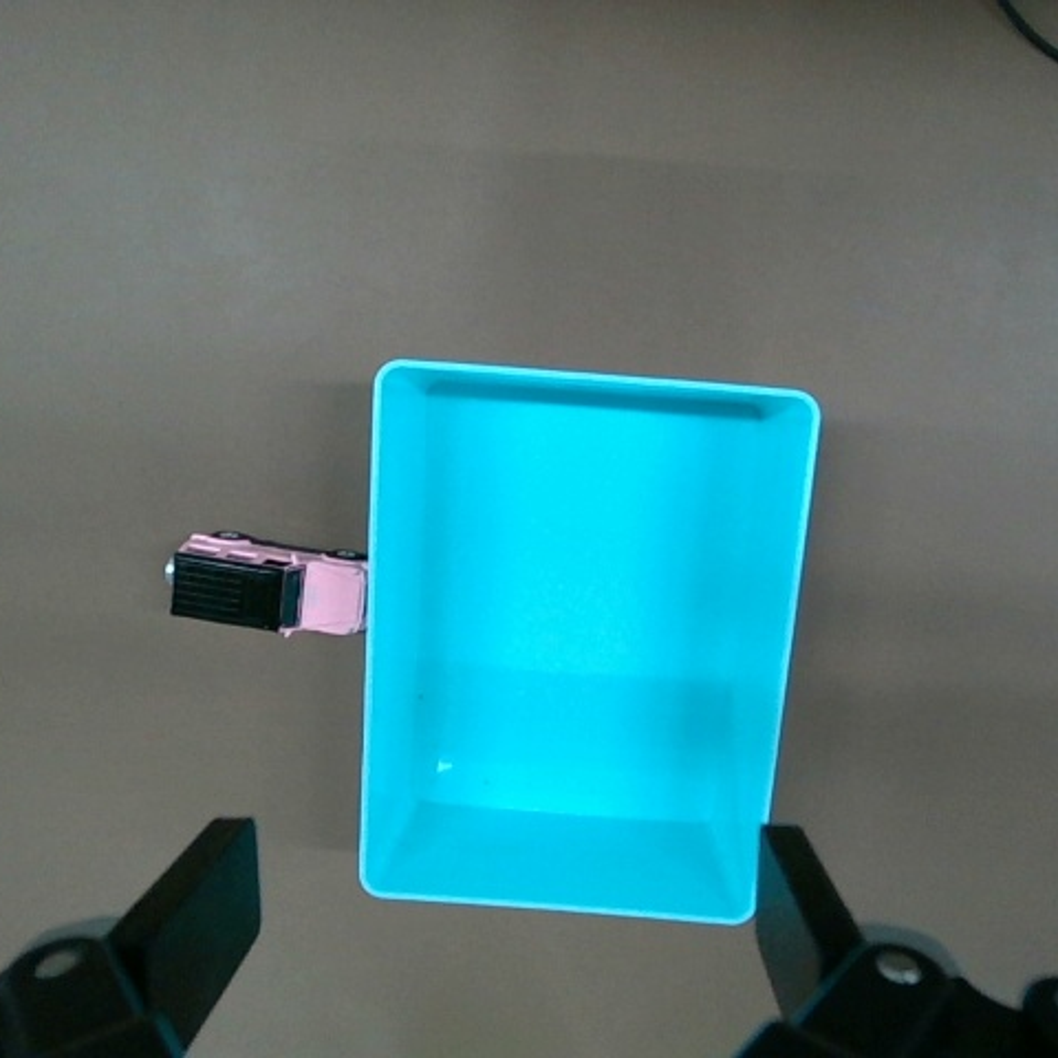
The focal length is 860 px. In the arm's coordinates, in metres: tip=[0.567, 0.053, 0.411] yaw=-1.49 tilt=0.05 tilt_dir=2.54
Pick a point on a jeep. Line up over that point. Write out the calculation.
Jeep: at (270, 591)
Where the gripper would land: (567, 531)
Gap right in the image: about -0.175 m
Gap up in the image: about -0.025 m
Image right, in the arm's axes = (cos(yaw), sin(yaw)) = (cos(-1.49), sin(-1.49)) = (0.081, -0.997)
Image up, in the arm's axes = (-sin(yaw), cos(yaw)) = (0.997, 0.081)
Move = gap right * image right + gap up * image up = -0.175 * (0.081, -0.997) + (-0.025) * (0.997, 0.081) = (-0.039, 0.172) m
Target = tip + move = (0.567, 0.053) + (-0.039, 0.172) = (0.528, 0.225) m
Length of the move = sqrt((-0.039)^2 + 0.172^2) = 0.176 m
Lined up to begin with (within 0.02 m)? 0.176 >= 0.02, so no
